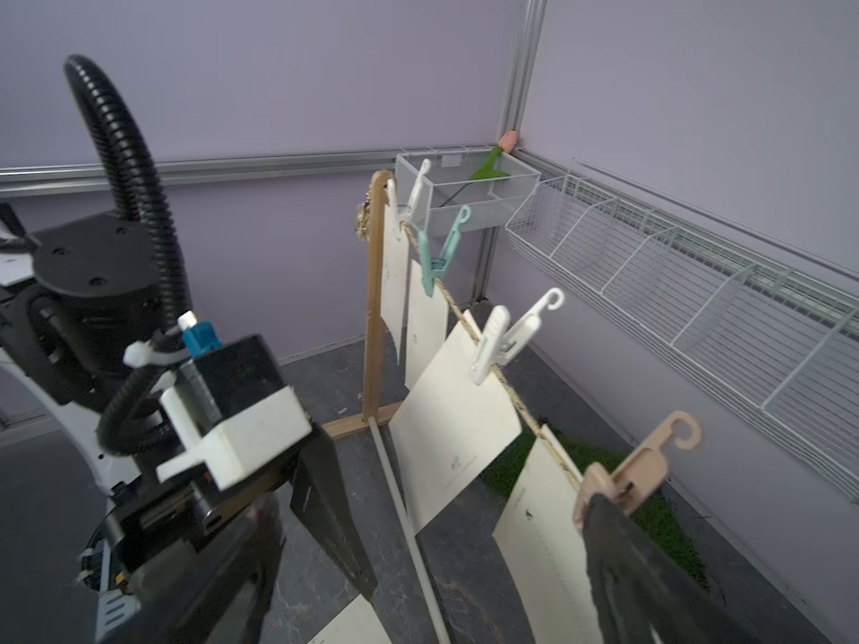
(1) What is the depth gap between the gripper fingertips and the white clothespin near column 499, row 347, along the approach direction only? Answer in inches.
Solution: 5.3 inches
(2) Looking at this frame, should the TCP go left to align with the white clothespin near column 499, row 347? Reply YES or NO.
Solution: NO
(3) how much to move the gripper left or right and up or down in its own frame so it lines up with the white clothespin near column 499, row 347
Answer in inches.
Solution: 1.7 inches right, 1.4 inches down
